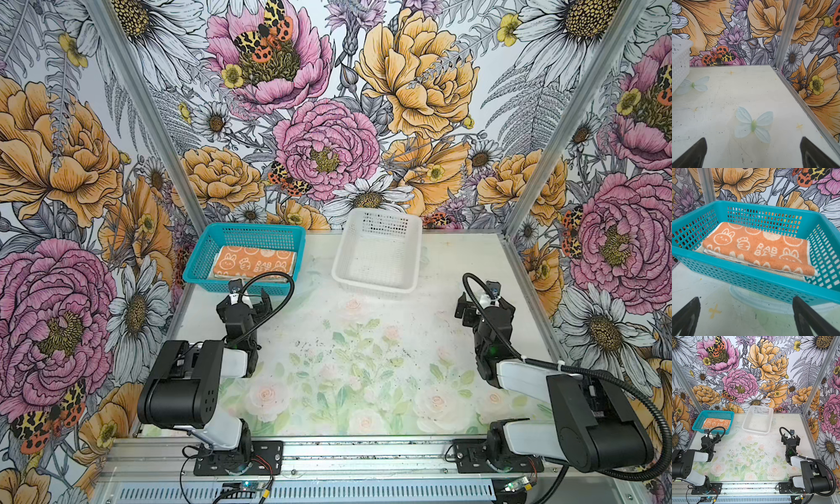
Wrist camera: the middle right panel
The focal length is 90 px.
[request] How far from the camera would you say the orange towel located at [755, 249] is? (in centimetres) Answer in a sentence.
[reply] The camera is separated from the orange towel located at [755, 249] by 23.9 cm.
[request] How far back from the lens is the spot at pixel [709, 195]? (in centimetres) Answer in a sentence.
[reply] In this image, the depth of the spot at pixel [709, 195] is roughly 38.6 cm.
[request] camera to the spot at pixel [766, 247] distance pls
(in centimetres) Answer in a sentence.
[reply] Seen from the camera, the spot at pixel [766, 247] lies at a depth of 25.0 cm.
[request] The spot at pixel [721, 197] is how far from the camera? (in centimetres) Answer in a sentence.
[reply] The z-distance from the camera to the spot at pixel [721, 197] is 41.2 cm.
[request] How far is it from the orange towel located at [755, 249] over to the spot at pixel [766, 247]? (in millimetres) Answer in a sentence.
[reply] The 3D distance between the orange towel located at [755, 249] and the spot at pixel [766, 247] comes to 31 mm.
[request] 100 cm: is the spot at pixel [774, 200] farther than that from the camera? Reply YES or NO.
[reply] NO
